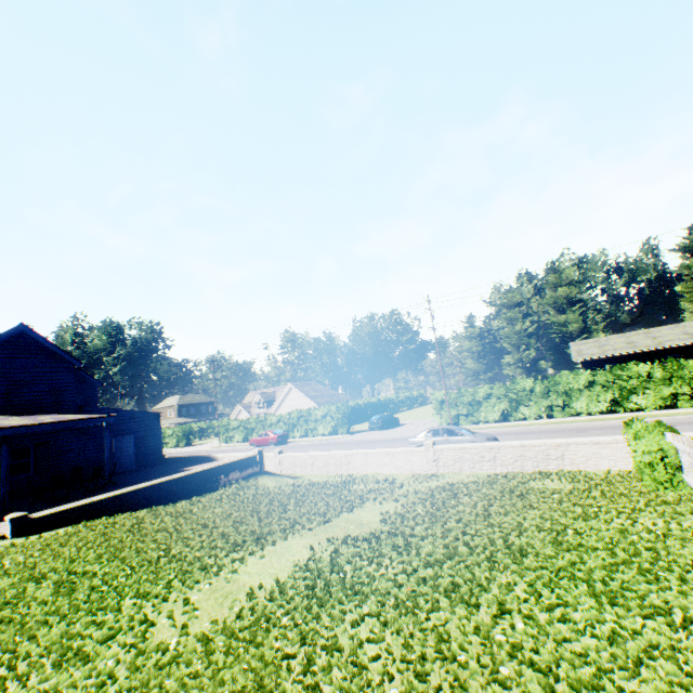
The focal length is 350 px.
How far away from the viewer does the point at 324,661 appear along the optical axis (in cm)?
382

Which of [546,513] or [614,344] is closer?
[546,513]

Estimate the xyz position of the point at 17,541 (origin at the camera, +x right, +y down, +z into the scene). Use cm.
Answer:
(-977, 581, 1030)

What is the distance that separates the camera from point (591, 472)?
1261 cm

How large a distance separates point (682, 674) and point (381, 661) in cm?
283

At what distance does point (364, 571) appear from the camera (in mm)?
5688

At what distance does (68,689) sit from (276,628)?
2.22 metres

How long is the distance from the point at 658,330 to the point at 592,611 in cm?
4612

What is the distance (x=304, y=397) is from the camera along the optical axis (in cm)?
5431

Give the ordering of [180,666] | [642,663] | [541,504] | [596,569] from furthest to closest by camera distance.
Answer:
1. [541,504]
2. [596,569]
3. [180,666]
4. [642,663]

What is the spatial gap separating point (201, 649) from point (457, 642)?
3064 mm

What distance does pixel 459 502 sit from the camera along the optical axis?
964cm

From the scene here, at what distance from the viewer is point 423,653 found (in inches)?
147

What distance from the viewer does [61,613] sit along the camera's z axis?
5.52 m

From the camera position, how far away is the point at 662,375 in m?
23.9

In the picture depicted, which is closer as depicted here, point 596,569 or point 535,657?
point 535,657

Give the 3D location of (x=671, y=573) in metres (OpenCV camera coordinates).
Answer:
(4.57, 3.18, 4.86)

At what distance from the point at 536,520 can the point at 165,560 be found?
7812 mm

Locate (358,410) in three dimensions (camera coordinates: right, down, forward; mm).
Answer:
(1983, 10261, 55188)

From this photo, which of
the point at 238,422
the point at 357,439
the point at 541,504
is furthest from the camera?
the point at 238,422

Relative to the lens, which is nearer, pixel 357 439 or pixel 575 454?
pixel 575 454

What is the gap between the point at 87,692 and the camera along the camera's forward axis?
3.68m

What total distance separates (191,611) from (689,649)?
590 cm
